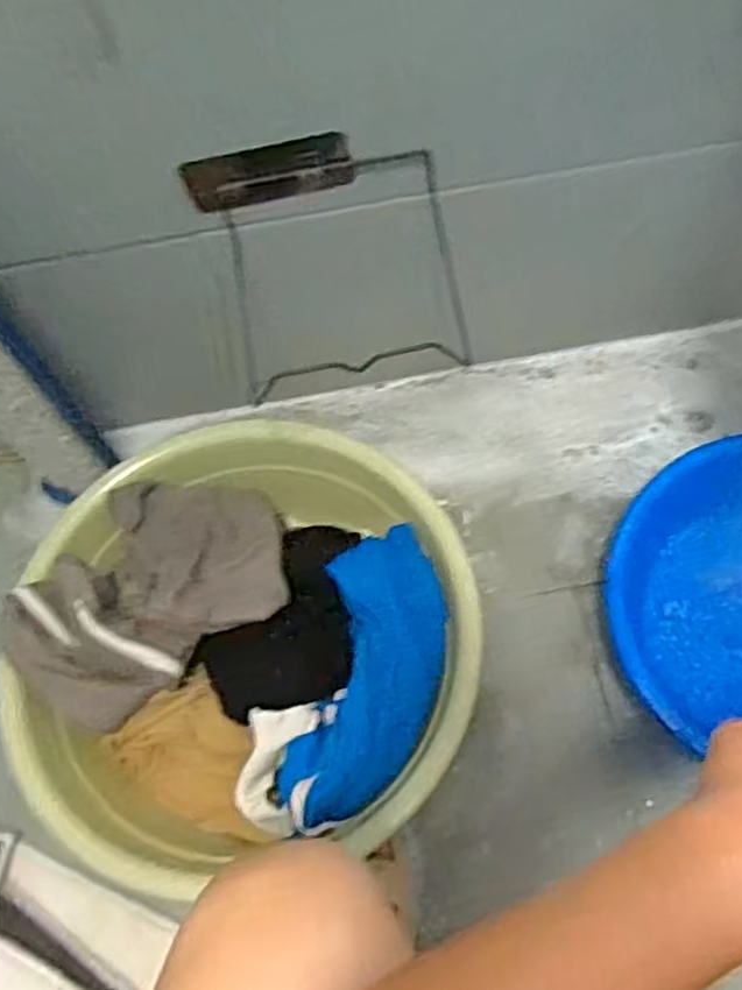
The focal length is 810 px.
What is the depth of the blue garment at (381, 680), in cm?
69.7
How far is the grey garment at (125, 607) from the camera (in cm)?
68.5
